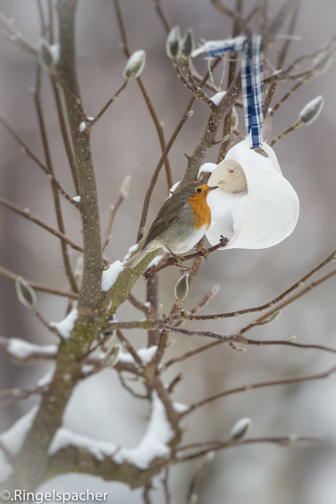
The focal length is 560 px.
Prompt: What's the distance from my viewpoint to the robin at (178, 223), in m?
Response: The robin at (178, 223) sits about 0.619 m away.

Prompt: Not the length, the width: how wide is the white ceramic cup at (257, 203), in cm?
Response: Best guess: 11.6 cm.

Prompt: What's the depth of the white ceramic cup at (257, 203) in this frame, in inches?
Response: 22.0 in from the camera.

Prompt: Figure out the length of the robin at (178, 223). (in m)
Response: Looks like 0.127 m.

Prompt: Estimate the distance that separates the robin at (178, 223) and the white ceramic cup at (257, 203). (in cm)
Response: Around 9.9 cm.

